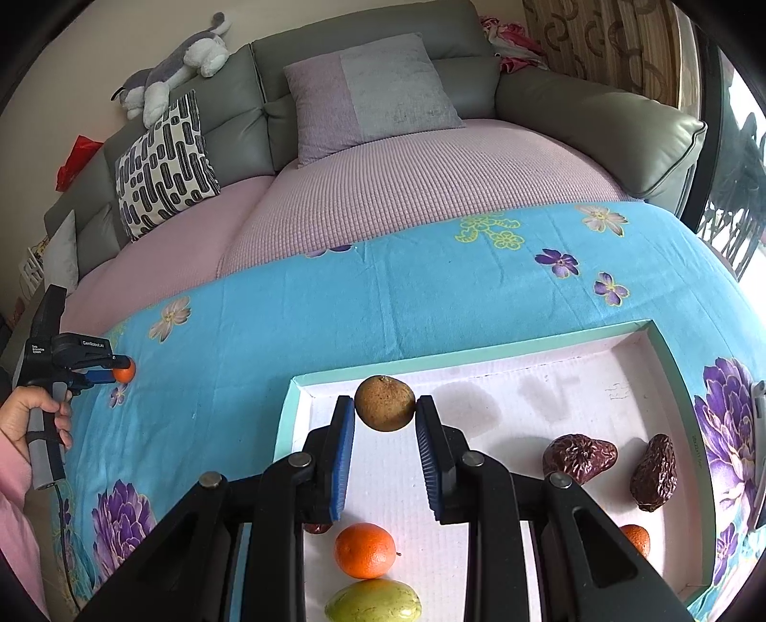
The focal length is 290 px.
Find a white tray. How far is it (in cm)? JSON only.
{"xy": [306, 386], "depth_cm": 21.3}
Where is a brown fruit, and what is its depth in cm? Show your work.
Pixel: (384, 402)
Edge pixels: (377, 431), (391, 377)
Apparent size = √((391 − 377)² + (431 − 377)²) = 56 px
Physical size ≈ 2.5 cm
Distance from the camera = focal length × physical size ÷ apparent size = 290 × 2.5 ÷ 56 = 12.9 cm
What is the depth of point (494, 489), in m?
0.065
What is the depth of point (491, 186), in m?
0.384
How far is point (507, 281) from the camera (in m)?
0.261
